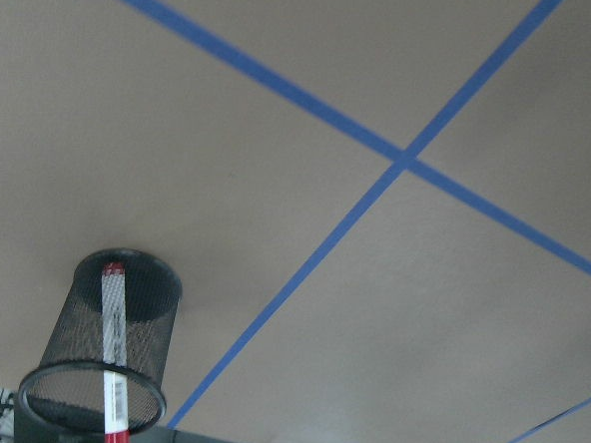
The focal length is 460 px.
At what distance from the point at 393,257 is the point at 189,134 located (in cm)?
18.6

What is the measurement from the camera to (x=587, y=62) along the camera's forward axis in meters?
0.270

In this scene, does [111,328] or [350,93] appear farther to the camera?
[111,328]

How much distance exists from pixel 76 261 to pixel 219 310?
0.123m

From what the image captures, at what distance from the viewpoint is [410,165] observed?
0.314m

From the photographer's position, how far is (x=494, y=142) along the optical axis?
0.304 metres

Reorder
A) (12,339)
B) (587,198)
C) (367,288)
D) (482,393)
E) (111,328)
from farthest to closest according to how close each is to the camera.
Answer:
(482,393) > (12,339) > (367,288) > (587,198) > (111,328)

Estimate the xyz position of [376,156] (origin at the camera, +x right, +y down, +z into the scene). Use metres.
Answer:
(0.054, -0.044, 0.309)

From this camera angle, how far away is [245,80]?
0.271 metres

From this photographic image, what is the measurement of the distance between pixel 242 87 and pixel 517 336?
35.8 centimetres

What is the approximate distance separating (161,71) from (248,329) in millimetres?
249

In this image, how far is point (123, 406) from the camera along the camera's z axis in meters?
0.296

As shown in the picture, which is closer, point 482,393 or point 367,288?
point 367,288

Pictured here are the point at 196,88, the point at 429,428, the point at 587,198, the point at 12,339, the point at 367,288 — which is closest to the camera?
the point at 196,88

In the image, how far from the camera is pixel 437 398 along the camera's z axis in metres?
0.523

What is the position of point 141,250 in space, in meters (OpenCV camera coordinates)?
(-0.119, 0.023, 0.358)

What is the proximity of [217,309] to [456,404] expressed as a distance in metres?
0.315

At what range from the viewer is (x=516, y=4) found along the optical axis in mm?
248

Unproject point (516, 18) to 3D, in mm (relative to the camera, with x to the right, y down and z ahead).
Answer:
(120, -111, 253)

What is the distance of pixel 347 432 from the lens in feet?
1.866

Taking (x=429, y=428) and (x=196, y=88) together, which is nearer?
(x=196, y=88)

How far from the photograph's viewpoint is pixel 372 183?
0.323 metres

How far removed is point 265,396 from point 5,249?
0.970 feet
